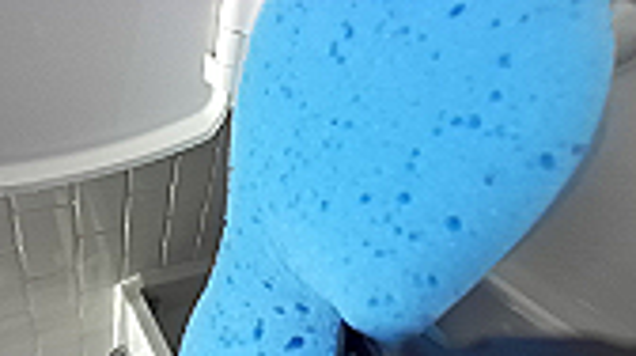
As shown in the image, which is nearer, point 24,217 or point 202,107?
point 202,107

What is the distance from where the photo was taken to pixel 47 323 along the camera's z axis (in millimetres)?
661

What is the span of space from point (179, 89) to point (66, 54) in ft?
0.215

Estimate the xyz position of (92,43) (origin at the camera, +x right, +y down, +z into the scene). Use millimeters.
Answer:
(-130, -83, 197)

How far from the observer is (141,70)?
0.215 meters

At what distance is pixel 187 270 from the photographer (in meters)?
0.807

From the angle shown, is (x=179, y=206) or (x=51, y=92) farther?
(x=179, y=206)

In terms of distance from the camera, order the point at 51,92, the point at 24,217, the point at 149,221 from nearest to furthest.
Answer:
the point at 51,92 < the point at 24,217 < the point at 149,221

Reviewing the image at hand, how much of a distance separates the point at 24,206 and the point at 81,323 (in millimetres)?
361

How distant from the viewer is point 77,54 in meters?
0.197

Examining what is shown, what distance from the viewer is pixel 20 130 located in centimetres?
20.1

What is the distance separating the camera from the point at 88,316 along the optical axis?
2.357 feet

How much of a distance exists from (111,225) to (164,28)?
1.716 feet

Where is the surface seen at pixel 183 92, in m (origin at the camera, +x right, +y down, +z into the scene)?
(-0.089, -0.062, 0.233)

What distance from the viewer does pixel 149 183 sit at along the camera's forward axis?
61.0 centimetres

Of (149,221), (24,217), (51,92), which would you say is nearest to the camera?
(51,92)

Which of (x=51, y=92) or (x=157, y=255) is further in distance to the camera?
(x=157, y=255)

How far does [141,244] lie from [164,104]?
55.3 centimetres

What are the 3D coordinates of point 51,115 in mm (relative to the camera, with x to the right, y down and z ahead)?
(-161, -41, 205)

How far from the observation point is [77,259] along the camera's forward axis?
2.013 ft

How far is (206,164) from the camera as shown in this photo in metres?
0.669

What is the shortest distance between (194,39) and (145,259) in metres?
0.638

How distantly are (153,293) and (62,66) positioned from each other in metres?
0.676
